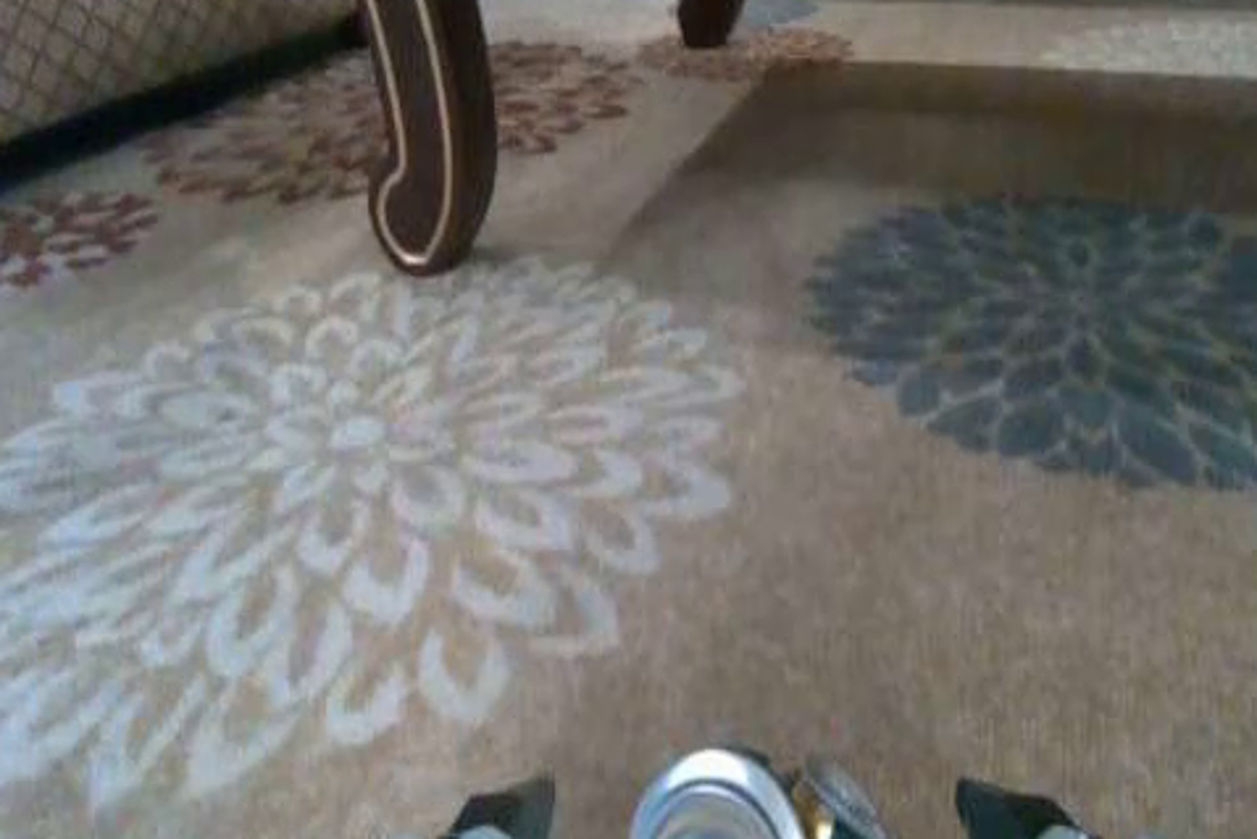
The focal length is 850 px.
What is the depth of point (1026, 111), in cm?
89.7
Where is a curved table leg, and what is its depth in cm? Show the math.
Location: (416, 224)
Endpoints: (376, 74), (487, 57)
Size in pixels = √((487 − 376)² + (74 − 57)²) = 112 px
Physical size ≈ 8.0 cm
Depth = focal length × physical size ÷ size in pixels = 850 × 8.0 ÷ 112 = 60.7 cm
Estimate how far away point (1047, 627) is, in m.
0.359
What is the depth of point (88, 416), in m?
0.533
